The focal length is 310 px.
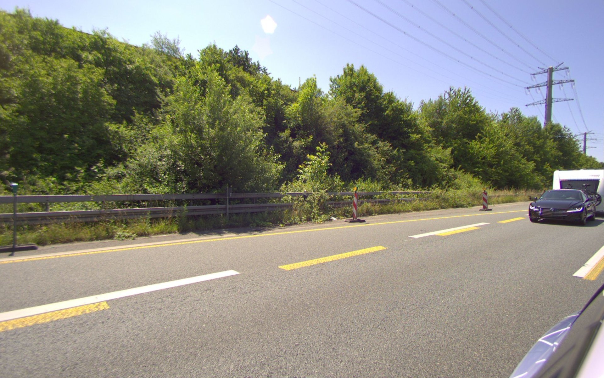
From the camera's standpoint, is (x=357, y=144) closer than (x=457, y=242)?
No

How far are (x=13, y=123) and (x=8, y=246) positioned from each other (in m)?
4.90

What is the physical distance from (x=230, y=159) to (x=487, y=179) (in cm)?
3671

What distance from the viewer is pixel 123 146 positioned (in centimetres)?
1176

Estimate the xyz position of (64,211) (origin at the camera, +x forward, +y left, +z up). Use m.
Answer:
(8.47, 6.32, -0.69)

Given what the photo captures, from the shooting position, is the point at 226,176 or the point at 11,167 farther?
the point at 226,176

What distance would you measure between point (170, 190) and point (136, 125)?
424 centimetres

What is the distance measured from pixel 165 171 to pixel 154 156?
136cm

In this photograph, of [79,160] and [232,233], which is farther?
[79,160]

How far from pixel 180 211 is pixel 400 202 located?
13.4 meters

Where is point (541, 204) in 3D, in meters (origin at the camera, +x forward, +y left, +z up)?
(13.37, -10.42, -0.79)

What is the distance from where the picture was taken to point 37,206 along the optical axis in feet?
27.6

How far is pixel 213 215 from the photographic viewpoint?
36.8 feet

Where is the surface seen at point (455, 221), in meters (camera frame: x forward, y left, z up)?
(13.04, -6.57, -1.45)

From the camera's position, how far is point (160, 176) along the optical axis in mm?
11525

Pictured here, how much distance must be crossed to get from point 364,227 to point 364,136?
16.8 meters

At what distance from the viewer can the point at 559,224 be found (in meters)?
12.3

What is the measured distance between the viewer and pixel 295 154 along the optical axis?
18.0 metres

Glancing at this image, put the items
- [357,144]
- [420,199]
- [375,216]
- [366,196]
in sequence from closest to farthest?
[375,216] → [366,196] → [420,199] → [357,144]

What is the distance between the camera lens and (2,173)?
9298 millimetres

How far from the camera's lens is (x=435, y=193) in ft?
72.4

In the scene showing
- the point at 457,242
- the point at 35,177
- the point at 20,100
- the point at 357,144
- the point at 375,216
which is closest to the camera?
the point at 457,242

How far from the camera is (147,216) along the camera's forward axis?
980 centimetres
